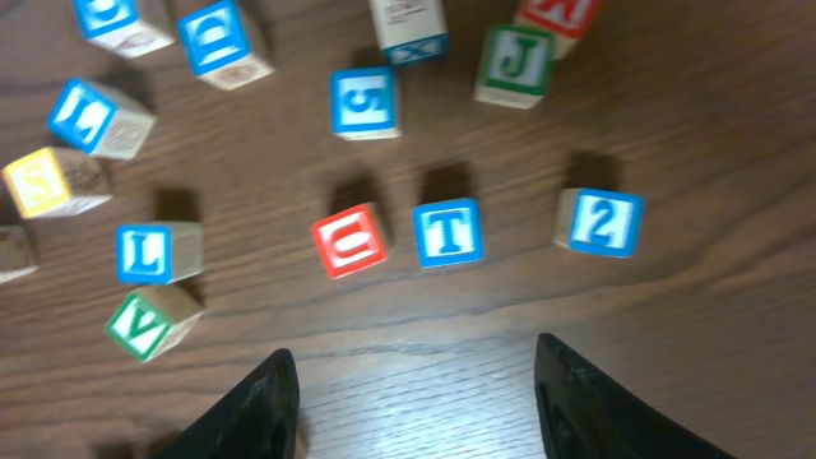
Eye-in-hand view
If this photo were rotated a quarter turn anticlockwise, which part would the wooden block at pixel column 157, row 316 end up in, bottom or top? bottom
Counting the red-edged block at pixel column 347, row 235 and the wooden block at pixel column 157, row 316, how many lie further left in the image than the wooden block at pixel column 157, row 316: none or one? none
Suppose a tracker confused the two and placed the cube at pixel column 222, row 38 at the red-edged block at pixel column 347, row 235's location. In the image, is its error toward the left or right? right
